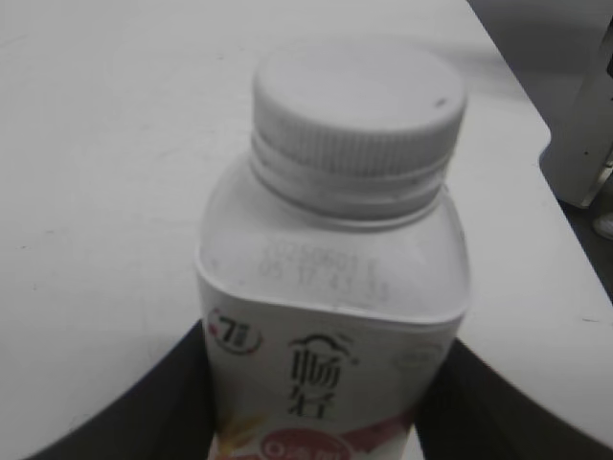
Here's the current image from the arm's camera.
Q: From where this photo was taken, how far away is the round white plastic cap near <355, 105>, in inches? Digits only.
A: 3.1
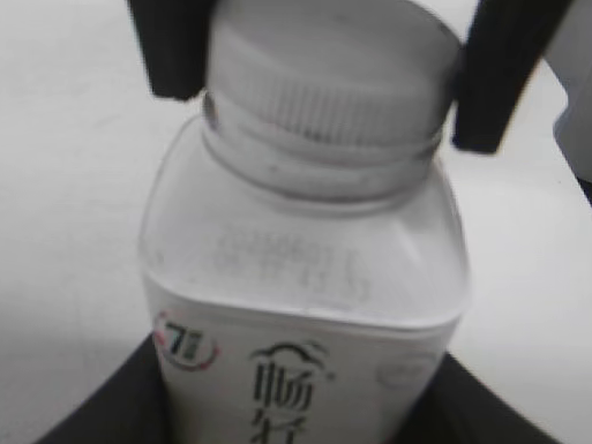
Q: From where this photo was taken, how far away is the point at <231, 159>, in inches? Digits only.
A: 3.2
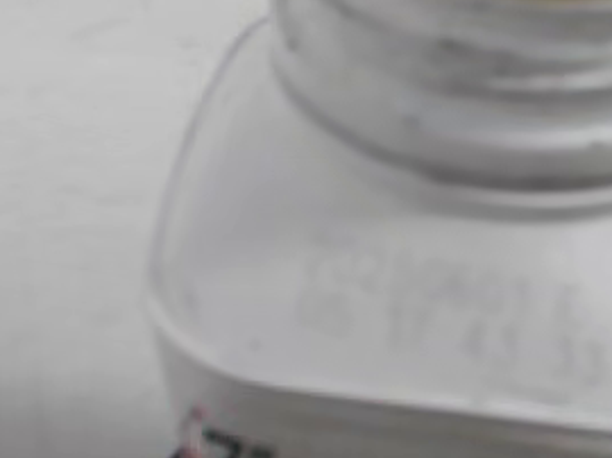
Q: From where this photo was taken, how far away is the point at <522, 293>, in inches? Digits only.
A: 3.1
